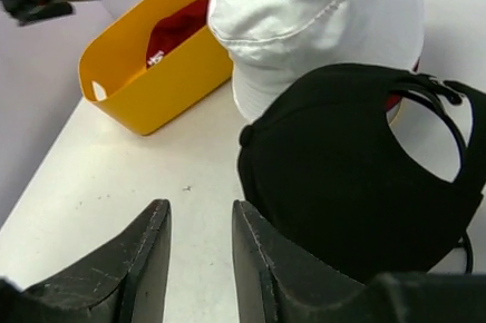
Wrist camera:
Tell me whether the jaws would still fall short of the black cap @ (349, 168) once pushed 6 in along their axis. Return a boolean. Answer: false
